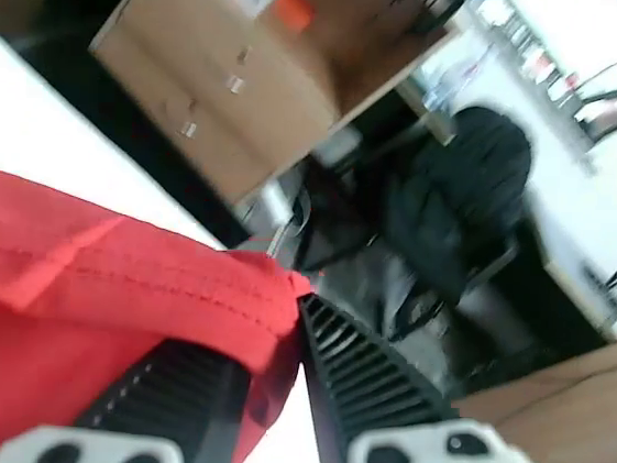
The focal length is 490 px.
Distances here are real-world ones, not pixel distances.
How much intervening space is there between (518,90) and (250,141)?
4.582 ft

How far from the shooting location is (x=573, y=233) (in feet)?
7.936

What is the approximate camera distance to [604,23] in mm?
2002

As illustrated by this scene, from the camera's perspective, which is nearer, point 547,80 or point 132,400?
point 132,400

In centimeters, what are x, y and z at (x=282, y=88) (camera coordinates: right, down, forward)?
(-7.4, -39.9, 137.6)

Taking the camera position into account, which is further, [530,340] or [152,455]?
[530,340]

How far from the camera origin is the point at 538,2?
81.38 inches

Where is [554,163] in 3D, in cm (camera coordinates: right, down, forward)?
(115.8, -32.1, 232.7)

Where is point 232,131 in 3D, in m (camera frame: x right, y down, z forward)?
(-0.230, -0.303, 1.497)

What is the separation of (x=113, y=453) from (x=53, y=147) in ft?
1.157

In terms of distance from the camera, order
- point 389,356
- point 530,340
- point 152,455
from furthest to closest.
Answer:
point 530,340, point 389,356, point 152,455

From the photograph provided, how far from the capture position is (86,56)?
1583 mm

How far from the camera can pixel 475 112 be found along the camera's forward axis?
80.51 inches

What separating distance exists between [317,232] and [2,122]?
1.839m

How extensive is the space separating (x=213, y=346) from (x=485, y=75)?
2407 millimetres

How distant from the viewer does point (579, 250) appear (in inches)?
95.00

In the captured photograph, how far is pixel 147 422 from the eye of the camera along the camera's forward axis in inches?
3.34

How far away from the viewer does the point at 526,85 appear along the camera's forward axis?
2213 millimetres

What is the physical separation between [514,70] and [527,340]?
50.72 inches

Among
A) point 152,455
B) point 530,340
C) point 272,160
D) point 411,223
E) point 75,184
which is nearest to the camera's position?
point 152,455

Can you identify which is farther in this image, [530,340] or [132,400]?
[530,340]

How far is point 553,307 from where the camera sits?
2.321m

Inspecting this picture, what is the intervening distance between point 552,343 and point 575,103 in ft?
3.701
